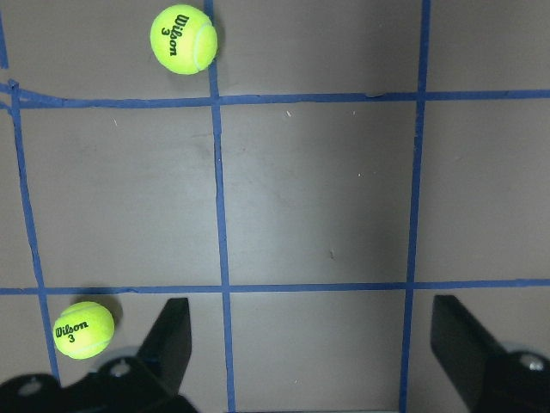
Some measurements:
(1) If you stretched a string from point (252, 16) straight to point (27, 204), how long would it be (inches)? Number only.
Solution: 13.9
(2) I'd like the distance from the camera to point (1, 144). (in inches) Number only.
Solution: 18.8
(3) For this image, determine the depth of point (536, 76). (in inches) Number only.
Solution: 18.2
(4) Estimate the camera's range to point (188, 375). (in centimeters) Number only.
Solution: 55.4
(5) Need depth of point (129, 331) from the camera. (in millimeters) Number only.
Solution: 538
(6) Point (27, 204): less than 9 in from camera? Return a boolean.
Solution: false
